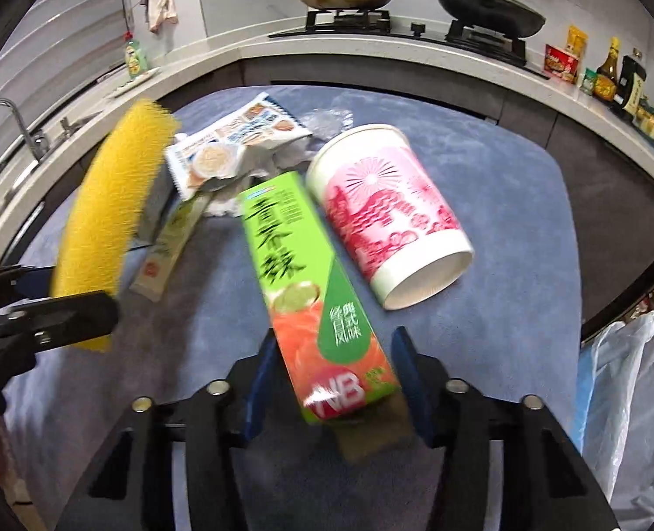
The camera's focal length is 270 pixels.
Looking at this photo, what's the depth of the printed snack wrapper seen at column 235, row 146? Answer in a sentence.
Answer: The distance between the lens and the printed snack wrapper seen at column 235, row 146 is 18.8 cm.
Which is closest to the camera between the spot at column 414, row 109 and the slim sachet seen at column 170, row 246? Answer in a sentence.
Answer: Of the two, the spot at column 414, row 109 and the slim sachet seen at column 170, row 246, the one nearest the camera is the slim sachet seen at column 170, row 246.
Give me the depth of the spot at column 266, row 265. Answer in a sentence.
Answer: The depth of the spot at column 266, row 265 is 13.0 cm.
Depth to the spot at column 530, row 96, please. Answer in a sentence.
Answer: The z-distance from the camera to the spot at column 530, row 96 is 32.6 cm.
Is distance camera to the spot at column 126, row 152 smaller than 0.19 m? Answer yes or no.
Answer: Yes
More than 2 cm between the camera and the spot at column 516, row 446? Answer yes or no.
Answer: Yes
